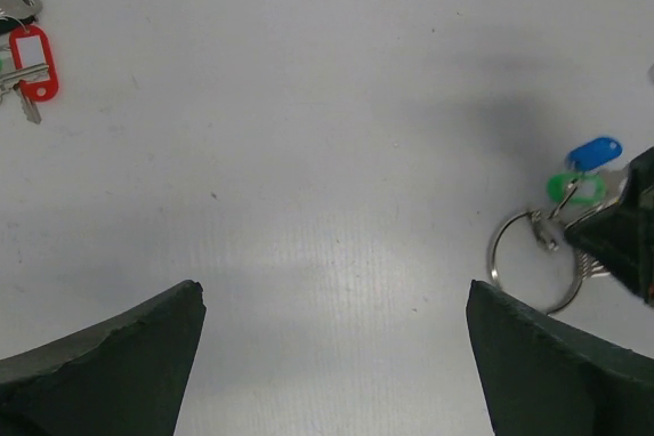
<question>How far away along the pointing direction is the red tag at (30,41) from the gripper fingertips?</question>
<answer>18.7 centimetres.</answer>
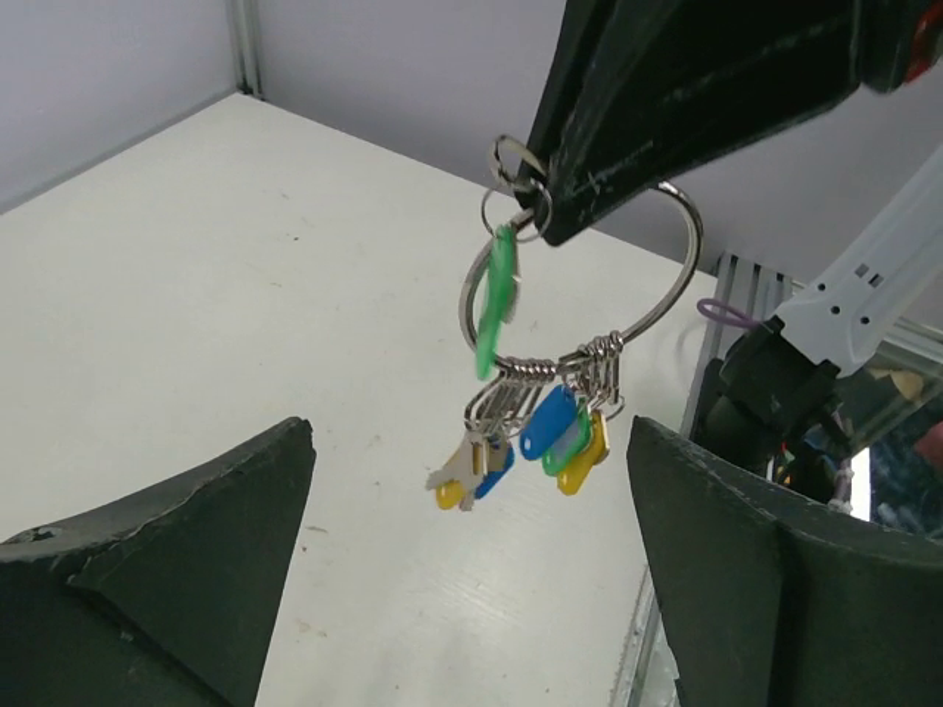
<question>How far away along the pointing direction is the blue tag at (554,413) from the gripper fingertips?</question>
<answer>5.1 centimetres.</answer>
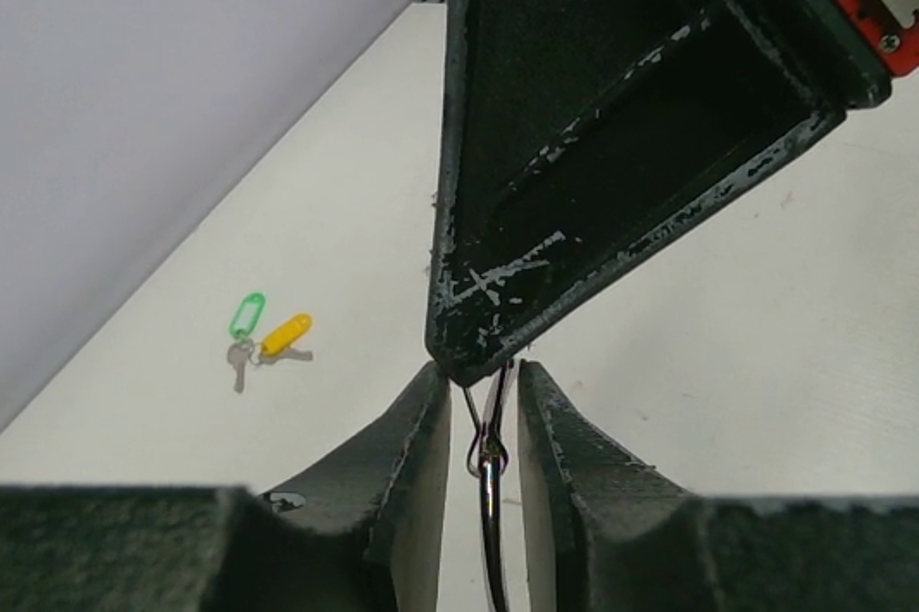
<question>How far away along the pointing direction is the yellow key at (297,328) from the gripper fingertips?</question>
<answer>25.7 centimetres.</answer>
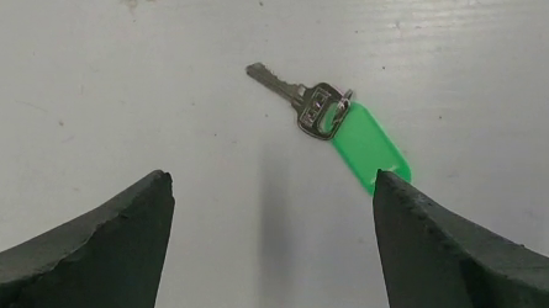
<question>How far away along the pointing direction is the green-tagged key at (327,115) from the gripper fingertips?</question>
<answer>6.0 centimetres.</answer>
